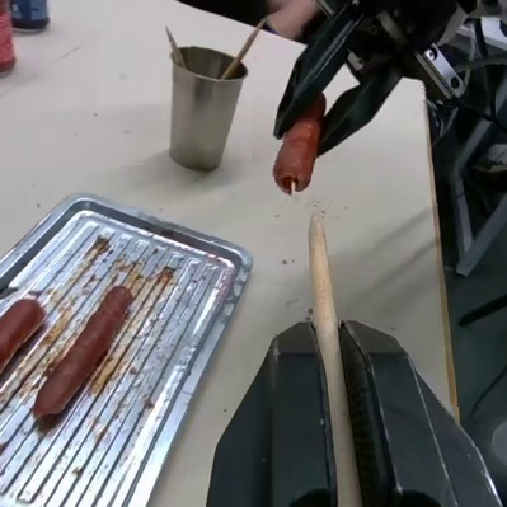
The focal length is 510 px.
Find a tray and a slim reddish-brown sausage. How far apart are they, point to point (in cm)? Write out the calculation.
Tray: pixel (54, 498), depth ≈ 22.7 cm
Slim reddish-brown sausage: pixel (296, 158), depth ≈ 21.6 cm
Gap across the image ≈ 18.6 cm
Depth gap = 22.7 - 21.6 = 1.1 cm
Straight-line distance = √(gap across the image² + depth gap²) = √(18.6² + 1.1²) = 18.6 cm
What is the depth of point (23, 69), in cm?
51.0
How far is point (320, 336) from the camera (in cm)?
9.8
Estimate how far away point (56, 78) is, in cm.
51.5
